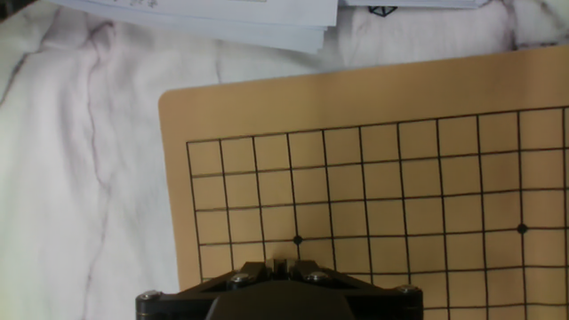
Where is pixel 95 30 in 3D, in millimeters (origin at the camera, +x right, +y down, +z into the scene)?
(-125, -82, 263)

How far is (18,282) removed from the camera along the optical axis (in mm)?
294

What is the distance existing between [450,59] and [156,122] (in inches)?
7.38

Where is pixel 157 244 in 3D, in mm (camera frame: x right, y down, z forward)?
(-88, 60, 275)

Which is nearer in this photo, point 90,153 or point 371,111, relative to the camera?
point 371,111

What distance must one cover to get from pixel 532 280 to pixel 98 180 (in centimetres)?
28.5

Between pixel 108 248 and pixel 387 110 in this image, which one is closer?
pixel 387 110

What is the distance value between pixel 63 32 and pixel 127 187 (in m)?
0.11

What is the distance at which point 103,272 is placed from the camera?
28.3 centimetres

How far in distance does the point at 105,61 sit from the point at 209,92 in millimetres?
73

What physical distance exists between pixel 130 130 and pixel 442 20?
207 millimetres

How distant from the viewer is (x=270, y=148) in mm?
257

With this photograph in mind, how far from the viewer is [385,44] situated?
9.39 inches

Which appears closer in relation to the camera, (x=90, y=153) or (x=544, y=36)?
(x=544, y=36)

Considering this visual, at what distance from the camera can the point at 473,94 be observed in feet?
0.77

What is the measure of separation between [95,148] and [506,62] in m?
0.26

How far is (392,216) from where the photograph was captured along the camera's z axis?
0.25 meters

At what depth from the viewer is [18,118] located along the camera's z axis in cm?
28.0

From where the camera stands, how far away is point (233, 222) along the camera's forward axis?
0.872 ft

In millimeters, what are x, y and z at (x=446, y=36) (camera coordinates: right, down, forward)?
(92, -69, 233)

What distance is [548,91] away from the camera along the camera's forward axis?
0.751ft
